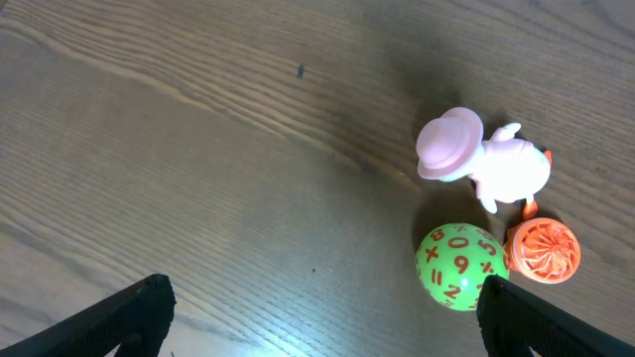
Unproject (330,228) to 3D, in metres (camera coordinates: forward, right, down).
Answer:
(0.298, 0.011, 0.046)

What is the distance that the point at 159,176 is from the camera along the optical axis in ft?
1.045

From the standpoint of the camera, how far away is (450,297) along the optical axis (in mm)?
229

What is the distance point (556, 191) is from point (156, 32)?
43.5cm

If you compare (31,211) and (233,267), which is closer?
(233,267)

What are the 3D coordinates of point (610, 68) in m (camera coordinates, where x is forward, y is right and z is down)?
(0.308, 0.282, -0.106)

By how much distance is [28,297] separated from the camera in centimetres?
30.4

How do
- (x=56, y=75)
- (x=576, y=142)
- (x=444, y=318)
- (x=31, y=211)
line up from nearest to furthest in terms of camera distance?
(x=444, y=318) < (x=576, y=142) < (x=31, y=211) < (x=56, y=75)

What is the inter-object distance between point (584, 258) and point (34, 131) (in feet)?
1.805

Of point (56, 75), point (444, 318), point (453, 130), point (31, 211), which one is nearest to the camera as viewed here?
point (453, 130)

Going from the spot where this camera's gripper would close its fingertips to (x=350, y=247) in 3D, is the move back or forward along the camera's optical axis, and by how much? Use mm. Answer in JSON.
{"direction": "forward", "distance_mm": 198}

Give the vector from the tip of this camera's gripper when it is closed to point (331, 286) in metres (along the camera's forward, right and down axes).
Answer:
(0.193, 0.012, 0.062)

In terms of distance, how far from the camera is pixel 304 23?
0.341m

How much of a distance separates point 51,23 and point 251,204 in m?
0.319

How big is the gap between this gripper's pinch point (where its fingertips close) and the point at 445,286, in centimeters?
16.7

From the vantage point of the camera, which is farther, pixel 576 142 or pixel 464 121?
pixel 576 142

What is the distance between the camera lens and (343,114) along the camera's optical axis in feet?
1.043

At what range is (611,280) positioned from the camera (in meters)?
0.273

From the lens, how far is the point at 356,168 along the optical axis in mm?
307

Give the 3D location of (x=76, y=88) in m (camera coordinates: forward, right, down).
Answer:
(0.344, -0.262, -0.097)

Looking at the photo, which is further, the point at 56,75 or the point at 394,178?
the point at 56,75

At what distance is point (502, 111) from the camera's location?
308 mm

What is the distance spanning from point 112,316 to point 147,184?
277 mm

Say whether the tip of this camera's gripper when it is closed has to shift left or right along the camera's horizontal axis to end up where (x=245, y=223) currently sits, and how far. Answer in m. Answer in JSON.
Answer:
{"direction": "left", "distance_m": 0.068}

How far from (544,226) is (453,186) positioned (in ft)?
0.252

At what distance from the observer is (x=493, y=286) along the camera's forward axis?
0.090 meters

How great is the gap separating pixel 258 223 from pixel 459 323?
198 millimetres
